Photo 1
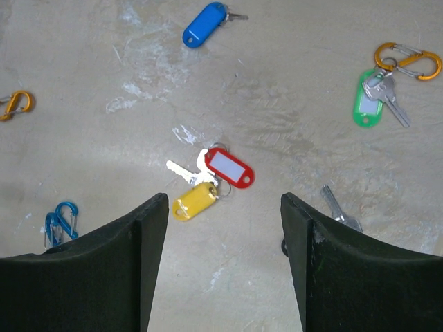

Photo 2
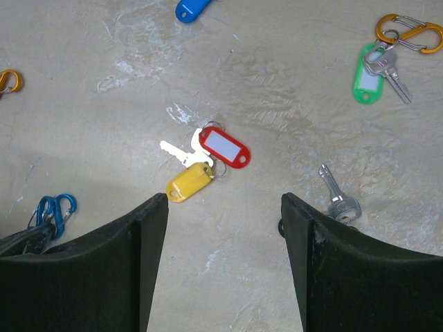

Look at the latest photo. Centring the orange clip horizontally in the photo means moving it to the right.
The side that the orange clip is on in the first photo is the left.
